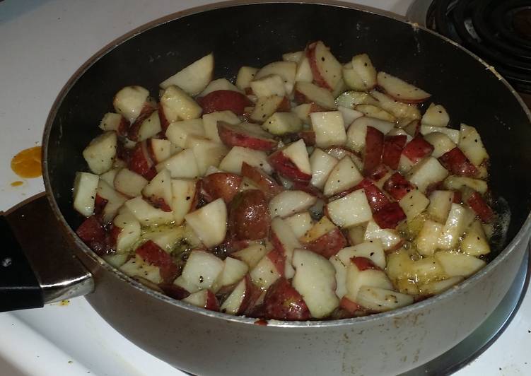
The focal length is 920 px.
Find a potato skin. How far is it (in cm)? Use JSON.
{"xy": [249, 215], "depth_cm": 53.3}
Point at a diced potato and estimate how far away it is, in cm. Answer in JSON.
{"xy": [382, 299], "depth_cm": 49.3}
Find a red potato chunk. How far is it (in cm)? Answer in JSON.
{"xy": [245, 136], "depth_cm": 57.7}
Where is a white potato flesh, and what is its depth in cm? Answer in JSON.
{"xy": [315, 282], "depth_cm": 50.1}
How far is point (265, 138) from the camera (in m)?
0.582
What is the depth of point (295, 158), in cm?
56.5
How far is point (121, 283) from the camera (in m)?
0.440
